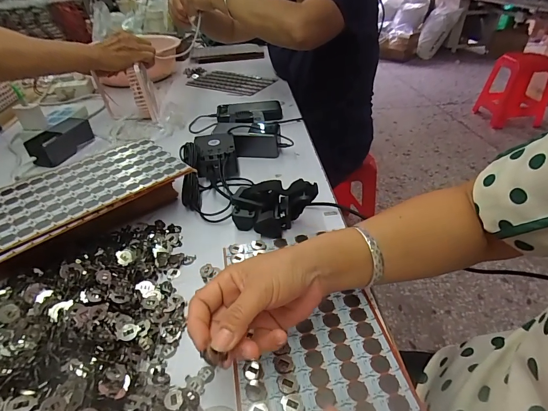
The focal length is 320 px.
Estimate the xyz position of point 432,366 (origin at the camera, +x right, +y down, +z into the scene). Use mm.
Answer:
(208, 211, 422)

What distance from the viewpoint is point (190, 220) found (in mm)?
493

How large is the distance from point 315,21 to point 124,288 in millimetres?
607

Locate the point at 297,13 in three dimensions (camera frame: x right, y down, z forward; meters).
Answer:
(0.048, -0.382, 0.641)

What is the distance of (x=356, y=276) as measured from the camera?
320 millimetres

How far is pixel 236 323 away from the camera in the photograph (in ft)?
0.833

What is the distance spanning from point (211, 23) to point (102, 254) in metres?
0.848

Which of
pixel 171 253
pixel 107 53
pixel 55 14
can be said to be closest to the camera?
pixel 171 253

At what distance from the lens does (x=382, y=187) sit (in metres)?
1.743

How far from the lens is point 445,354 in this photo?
1.387ft

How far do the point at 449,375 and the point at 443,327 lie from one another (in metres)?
0.914

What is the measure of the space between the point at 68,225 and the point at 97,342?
0.154m

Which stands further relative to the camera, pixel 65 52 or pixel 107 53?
pixel 107 53

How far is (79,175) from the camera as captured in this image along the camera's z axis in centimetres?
47.2

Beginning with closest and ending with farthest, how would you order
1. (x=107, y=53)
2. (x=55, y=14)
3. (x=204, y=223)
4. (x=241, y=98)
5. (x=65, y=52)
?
1. (x=204, y=223)
2. (x=65, y=52)
3. (x=107, y=53)
4. (x=241, y=98)
5. (x=55, y=14)

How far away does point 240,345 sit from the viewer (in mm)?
258

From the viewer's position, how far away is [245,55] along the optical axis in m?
1.235

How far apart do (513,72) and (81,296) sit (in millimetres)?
2690

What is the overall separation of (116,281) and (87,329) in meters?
0.064

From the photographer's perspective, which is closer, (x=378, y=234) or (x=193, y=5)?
(x=378, y=234)

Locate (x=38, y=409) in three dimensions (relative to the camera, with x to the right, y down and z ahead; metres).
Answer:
(-0.183, 0.159, 0.249)

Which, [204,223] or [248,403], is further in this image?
[204,223]

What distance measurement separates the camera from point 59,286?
347 mm
